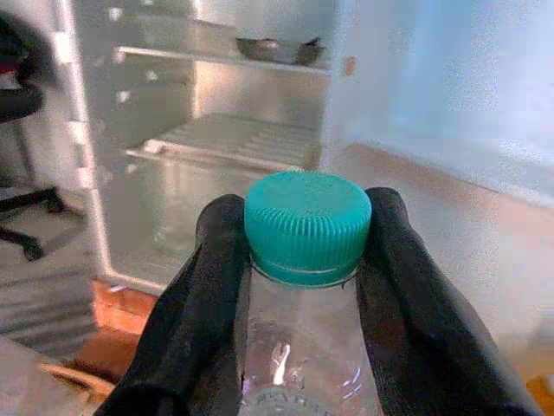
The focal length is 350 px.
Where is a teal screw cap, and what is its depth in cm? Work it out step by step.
Location: (308, 230)
Endpoints: (244, 230), (368, 230)
Span in the image = 368 - 244 = 124 px
Actual span ≈ 2.7 cm
Depth = focal length * actual span / span in the image = 350 * 2.7 / 124 = 7.6 cm
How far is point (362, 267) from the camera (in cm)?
8.1
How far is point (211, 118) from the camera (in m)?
0.79
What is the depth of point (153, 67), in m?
0.63
